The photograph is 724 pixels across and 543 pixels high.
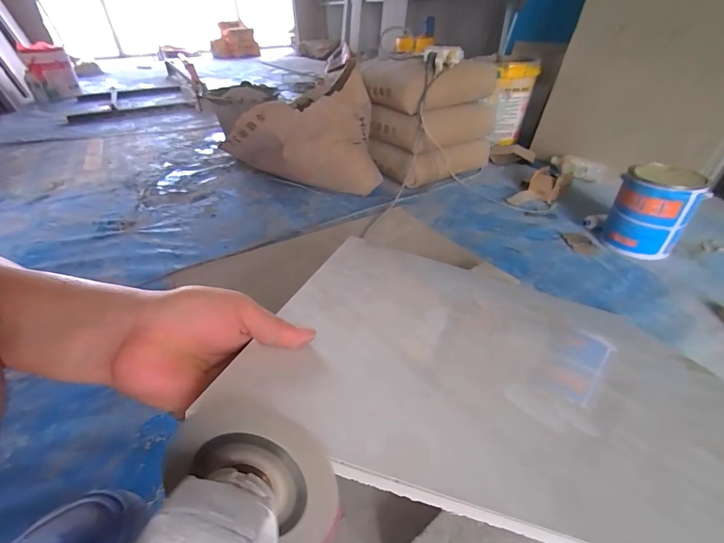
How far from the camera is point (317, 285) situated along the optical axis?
411mm

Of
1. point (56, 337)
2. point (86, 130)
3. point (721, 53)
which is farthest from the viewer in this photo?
point (86, 130)

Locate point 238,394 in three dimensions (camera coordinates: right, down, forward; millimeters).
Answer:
(-71, 70, 200)

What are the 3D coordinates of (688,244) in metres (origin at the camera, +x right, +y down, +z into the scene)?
(0.890, -0.073, 0.955)

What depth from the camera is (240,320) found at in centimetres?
24.6

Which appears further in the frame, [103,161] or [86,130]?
[86,130]

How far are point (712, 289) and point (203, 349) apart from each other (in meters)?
1.05

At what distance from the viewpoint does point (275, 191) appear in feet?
4.25

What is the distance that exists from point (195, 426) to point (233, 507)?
54 mm

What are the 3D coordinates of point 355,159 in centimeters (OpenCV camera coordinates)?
(-2.2, -39.5, 122.9)

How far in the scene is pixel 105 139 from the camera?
67.50 inches

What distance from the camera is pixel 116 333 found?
20.6cm

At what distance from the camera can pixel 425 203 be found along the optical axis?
1.20m

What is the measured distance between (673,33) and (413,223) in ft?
3.31

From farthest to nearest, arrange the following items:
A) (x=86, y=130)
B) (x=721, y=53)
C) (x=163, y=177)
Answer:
(x=86, y=130) > (x=163, y=177) > (x=721, y=53)

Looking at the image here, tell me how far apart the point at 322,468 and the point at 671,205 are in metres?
1.01

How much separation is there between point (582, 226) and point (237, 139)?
1123 mm

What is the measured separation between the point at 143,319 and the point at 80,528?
0.38m

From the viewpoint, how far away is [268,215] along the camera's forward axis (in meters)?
1.15

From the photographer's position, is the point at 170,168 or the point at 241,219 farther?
the point at 170,168

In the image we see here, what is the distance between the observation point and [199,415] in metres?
0.19

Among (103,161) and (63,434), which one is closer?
(63,434)

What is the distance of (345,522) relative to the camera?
0.46 metres
